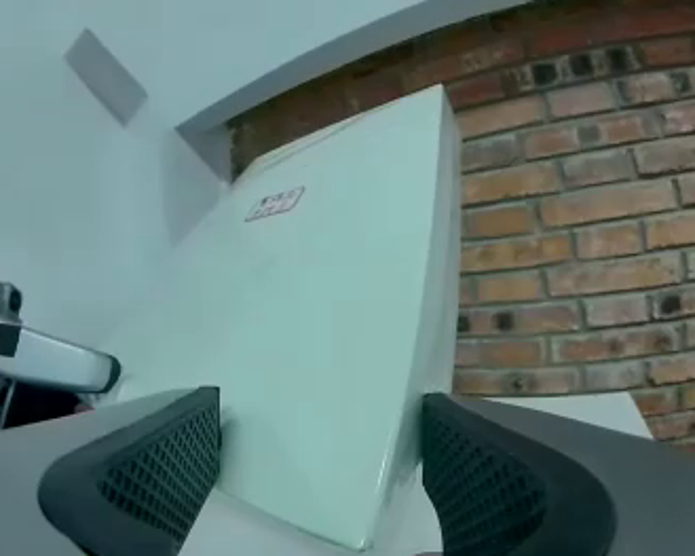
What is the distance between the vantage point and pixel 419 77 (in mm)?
513

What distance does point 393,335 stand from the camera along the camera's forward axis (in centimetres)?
10.1

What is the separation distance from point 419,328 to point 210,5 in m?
0.80

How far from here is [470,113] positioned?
491 millimetres

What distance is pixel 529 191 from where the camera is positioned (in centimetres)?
47.7

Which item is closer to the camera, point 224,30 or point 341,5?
point 341,5

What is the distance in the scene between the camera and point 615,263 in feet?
1.42

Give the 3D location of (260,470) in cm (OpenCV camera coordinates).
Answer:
(-2.5, 5.8, 8.9)

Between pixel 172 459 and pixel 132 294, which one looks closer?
pixel 172 459

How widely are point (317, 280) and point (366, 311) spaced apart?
0.078 ft

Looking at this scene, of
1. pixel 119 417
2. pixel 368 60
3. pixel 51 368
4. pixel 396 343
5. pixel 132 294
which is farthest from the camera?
pixel 132 294

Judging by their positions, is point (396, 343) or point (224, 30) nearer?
point (396, 343)

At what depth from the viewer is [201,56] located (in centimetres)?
54.5

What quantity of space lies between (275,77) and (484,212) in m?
0.45

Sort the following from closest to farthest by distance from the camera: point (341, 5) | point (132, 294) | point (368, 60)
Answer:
point (341, 5), point (368, 60), point (132, 294)

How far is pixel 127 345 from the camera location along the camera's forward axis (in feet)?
0.49

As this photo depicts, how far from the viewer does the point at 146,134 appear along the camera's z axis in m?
0.61

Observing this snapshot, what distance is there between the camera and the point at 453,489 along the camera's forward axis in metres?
0.08

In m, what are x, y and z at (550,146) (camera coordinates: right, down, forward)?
(0.335, -0.203, 0.447)

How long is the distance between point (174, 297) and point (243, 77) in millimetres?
534

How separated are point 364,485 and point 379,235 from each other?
8.3cm

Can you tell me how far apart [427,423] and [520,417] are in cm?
2.7

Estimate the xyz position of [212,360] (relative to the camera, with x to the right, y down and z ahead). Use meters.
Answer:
(-0.052, 0.033, 0.118)
